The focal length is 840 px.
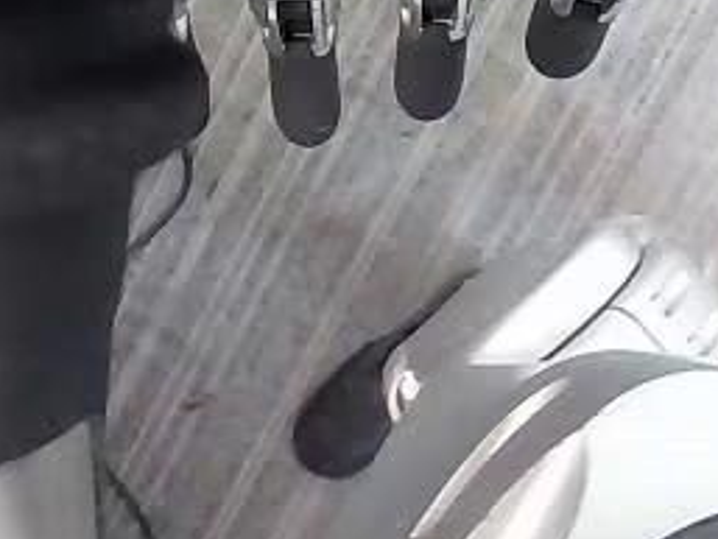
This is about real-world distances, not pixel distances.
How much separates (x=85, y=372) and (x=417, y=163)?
544mm

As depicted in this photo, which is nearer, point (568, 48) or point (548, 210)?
point (568, 48)

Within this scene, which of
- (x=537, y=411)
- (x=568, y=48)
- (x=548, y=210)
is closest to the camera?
(x=537, y=411)

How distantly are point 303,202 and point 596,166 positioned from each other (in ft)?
0.68

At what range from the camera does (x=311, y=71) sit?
17.9cm

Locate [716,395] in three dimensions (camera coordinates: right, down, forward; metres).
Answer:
(0.051, 0.018, 0.120)

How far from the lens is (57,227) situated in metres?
0.07

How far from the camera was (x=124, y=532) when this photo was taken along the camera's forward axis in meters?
0.62

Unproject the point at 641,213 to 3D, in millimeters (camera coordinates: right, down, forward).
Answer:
(195, -36, 603)

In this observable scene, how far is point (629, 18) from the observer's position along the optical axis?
614 mm

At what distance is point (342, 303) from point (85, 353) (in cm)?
53.4

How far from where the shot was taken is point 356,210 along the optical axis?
616 mm

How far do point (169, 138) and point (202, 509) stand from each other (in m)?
0.59

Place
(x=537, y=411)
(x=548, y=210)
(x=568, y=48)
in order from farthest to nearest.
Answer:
(x=548, y=210)
(x=568, y=48)
(x=537, y=411)

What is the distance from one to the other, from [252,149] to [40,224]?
564mm

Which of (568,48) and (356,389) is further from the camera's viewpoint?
(356,389)

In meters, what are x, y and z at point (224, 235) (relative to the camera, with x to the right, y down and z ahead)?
(-0.098, -0.023, 0.623)

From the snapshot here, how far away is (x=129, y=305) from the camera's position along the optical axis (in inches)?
24.62

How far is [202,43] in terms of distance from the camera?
0.63 metres

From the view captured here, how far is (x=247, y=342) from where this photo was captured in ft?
2.03

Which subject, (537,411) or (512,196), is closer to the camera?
(537,411)

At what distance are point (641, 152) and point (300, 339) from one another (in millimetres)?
270

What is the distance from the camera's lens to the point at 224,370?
0.62m
